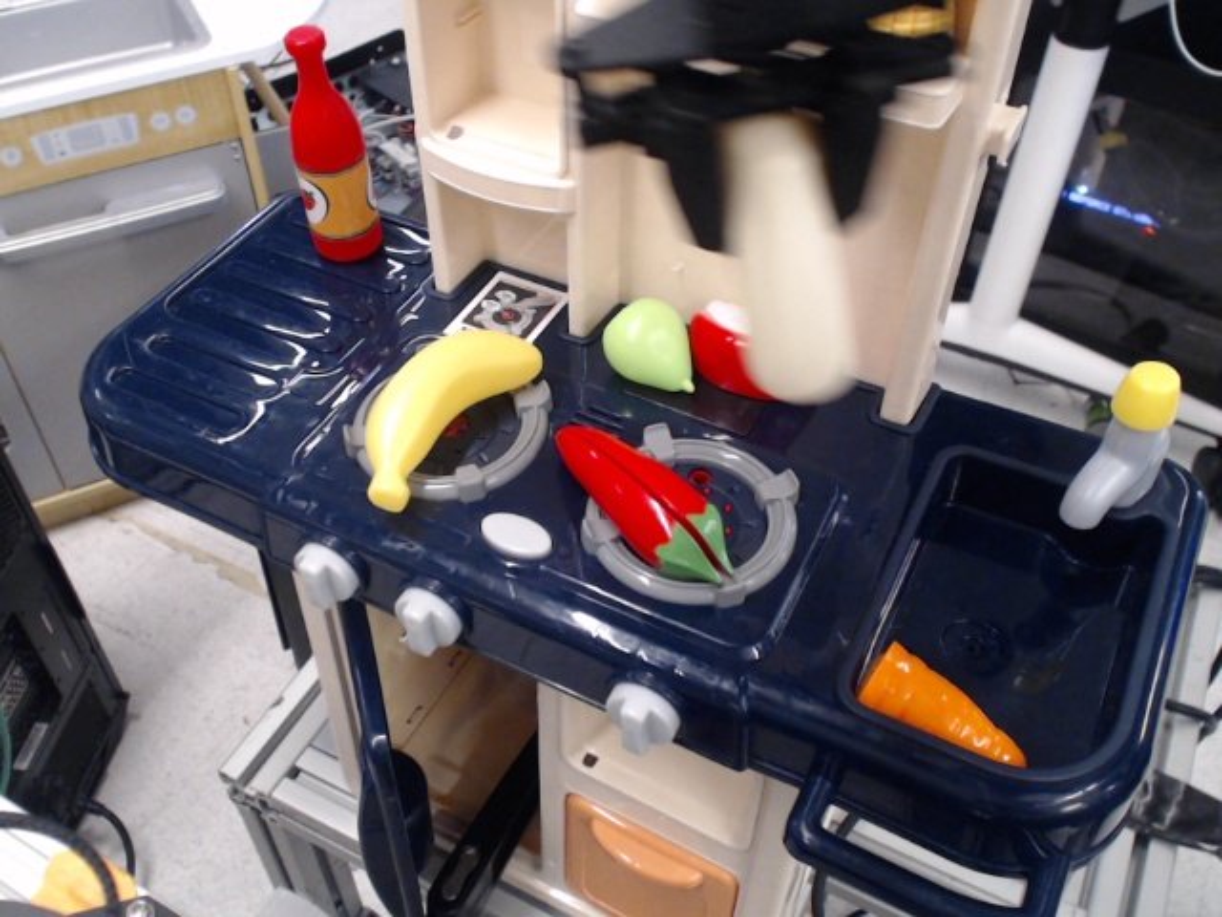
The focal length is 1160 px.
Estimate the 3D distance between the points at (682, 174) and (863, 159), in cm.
4.8
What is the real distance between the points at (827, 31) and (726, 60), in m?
0.025
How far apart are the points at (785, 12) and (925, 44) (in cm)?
4.6
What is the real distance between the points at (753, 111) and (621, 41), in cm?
4.0
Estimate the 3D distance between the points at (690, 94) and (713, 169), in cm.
2.1
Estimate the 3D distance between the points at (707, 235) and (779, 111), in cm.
4.1
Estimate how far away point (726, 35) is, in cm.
27.4
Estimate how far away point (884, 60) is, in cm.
28.8
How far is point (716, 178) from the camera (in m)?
0.308
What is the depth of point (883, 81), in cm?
28.7
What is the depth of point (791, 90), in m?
0.297
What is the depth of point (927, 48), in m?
0.294
